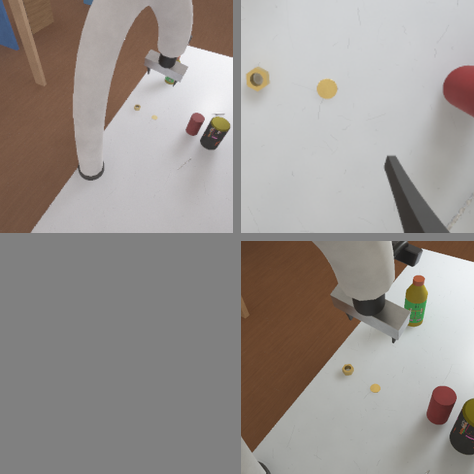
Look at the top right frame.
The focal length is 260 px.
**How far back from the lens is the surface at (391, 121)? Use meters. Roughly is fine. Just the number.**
0.34

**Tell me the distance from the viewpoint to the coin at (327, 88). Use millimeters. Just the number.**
322

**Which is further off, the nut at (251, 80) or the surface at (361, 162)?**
surface at (361, 162)

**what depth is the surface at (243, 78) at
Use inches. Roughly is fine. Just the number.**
12

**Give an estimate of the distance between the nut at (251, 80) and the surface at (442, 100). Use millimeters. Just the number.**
229

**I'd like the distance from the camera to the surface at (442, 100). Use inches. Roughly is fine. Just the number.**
13

